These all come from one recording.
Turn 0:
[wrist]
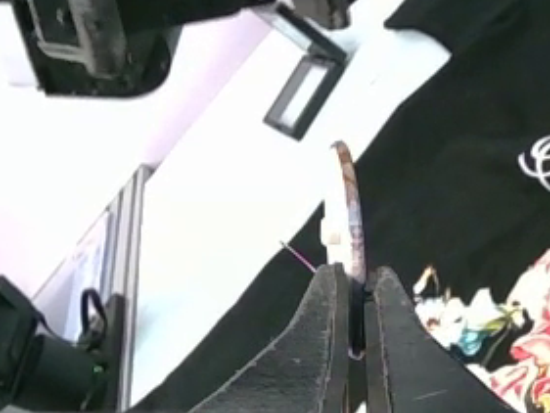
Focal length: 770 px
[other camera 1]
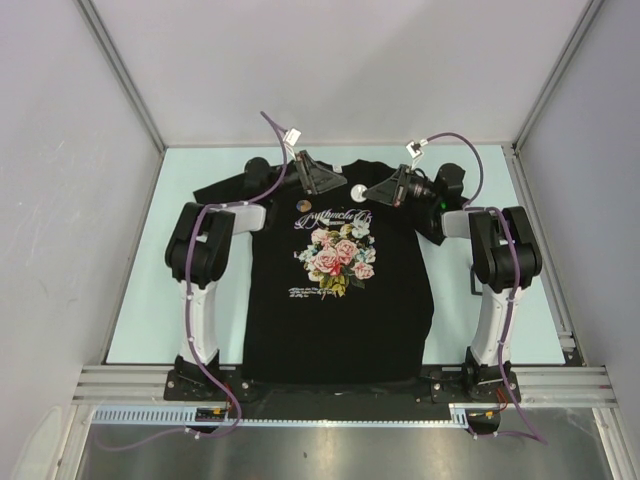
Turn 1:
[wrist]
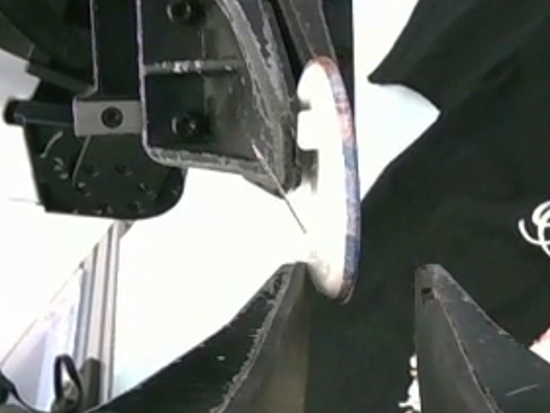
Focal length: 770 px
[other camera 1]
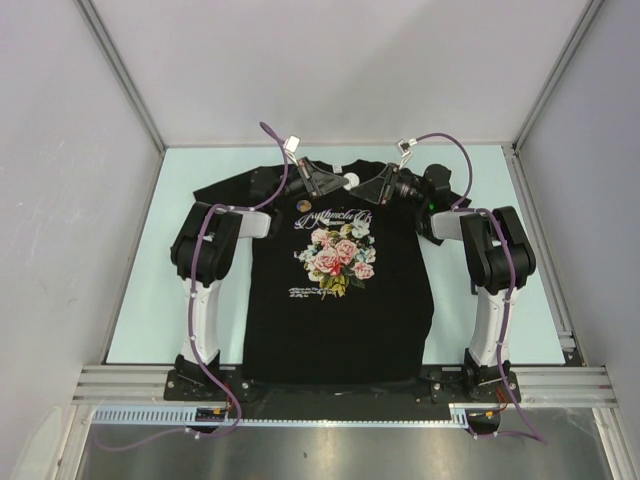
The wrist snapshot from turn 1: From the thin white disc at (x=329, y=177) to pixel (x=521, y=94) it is 299 mm.
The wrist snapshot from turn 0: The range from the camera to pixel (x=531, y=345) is 316 mm.
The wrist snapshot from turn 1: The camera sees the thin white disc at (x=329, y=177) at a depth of 133 mm.
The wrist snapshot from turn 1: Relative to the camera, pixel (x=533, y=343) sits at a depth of 320 mm.
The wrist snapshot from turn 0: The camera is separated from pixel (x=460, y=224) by 390 mm.
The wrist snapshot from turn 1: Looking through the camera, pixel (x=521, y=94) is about 400 mm away.
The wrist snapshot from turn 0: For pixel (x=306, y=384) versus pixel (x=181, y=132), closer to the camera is pixel (x=306, y=384).
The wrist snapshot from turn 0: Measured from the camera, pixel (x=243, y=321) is 524 mm away.
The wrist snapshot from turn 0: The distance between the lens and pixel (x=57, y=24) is 218 mm.
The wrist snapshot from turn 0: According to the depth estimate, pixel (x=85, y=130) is 895 mm from the camera.
